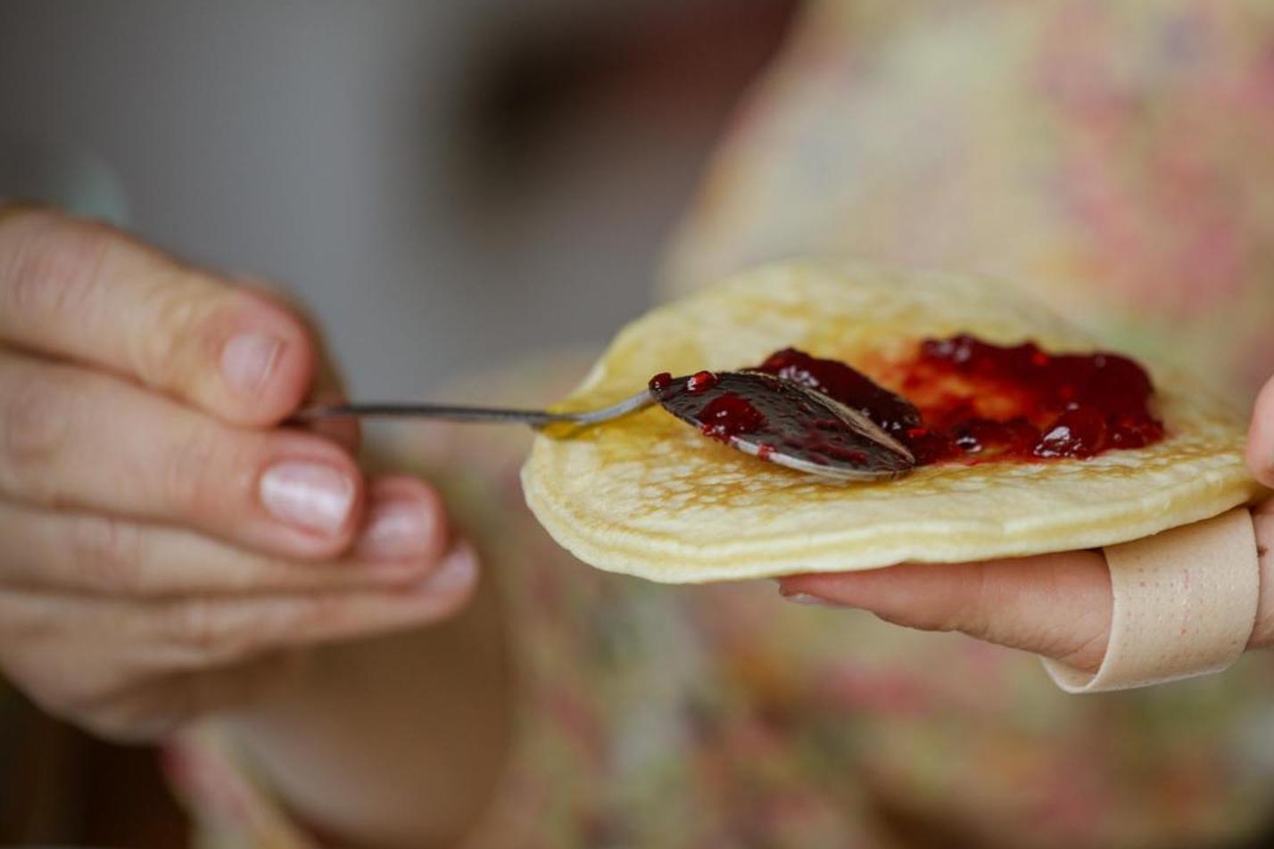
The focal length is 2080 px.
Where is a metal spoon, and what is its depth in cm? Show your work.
Position in the image: (694, 398)
Endpoints: (303, 408), (914, 457)
Span in pixels = sqrt((914 - 303)**2 + (457 - 408)**2) = 613 px
Actual span ~ 10.0 cm
Distance = focal length * actual span / span in pixels = 2080 * 10.0 / 613 = 33.9 cm
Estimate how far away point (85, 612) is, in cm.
40.6
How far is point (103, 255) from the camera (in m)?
0.379
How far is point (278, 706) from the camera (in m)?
0.462
